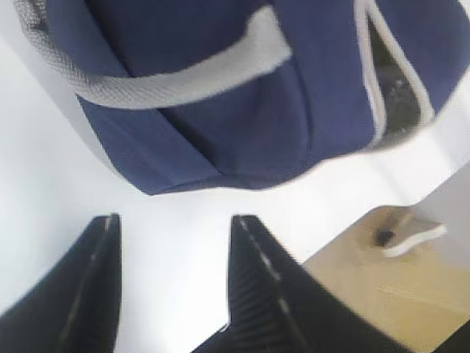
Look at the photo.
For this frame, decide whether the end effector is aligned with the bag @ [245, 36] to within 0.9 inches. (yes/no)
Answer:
No.
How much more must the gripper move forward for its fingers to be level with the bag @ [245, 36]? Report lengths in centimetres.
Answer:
8.3 centimetres.
